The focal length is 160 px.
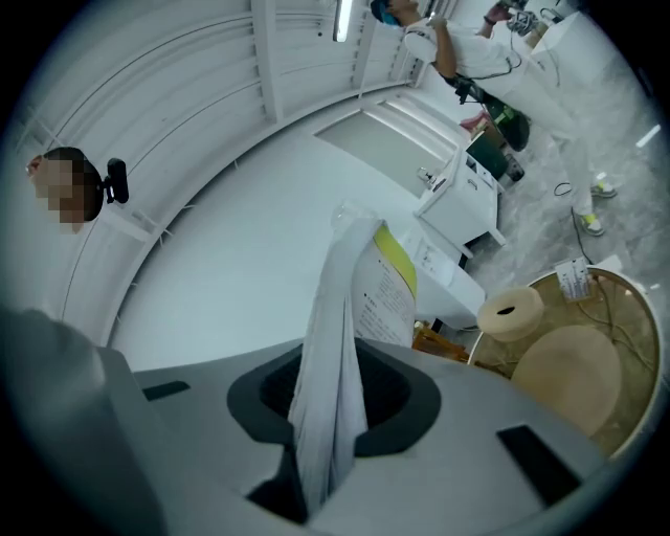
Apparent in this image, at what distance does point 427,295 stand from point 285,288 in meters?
1.070

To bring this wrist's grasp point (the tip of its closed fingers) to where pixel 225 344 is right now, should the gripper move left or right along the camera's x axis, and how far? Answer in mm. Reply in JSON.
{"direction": "left", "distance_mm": 901}

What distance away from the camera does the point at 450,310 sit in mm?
972

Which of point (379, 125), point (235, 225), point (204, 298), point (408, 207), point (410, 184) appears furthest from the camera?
point (379, 125)

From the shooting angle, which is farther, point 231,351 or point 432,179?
point 432,179

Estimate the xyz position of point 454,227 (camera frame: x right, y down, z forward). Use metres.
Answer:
(1.163, -0.339, 1.360)

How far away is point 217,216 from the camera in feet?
4.379

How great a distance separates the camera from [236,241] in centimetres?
128.4

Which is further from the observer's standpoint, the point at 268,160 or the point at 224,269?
the point at 268,160

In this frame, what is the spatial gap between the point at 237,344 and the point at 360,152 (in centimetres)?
263.7

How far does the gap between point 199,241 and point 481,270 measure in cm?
271.3

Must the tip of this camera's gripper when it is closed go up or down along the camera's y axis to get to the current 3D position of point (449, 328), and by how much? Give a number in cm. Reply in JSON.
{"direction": "down", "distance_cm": 51.7}

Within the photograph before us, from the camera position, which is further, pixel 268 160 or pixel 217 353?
pixel 268 160

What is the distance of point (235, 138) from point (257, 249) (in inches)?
58.04

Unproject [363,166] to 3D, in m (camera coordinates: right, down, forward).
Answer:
(0.295, -1.105, 1.678)

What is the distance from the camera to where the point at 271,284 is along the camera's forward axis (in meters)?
1.217

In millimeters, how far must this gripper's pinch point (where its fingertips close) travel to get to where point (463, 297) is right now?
1192

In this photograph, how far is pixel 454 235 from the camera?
1418 mm

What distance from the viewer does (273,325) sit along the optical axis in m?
1.130

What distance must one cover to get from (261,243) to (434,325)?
166.6cm

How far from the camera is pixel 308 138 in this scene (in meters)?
1.756

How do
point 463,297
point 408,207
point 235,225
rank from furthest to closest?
point 408,207 → point 235,225 → point 463,297

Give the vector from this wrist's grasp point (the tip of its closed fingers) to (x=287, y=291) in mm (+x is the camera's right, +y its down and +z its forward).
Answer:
(-399, 186, 1109)

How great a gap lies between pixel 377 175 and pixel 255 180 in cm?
135.1

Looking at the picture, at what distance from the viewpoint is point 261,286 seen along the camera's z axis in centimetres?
120.2

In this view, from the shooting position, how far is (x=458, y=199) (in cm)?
113.4

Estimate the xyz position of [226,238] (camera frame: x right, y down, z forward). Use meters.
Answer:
(-1.035, -0.217, 1.283)
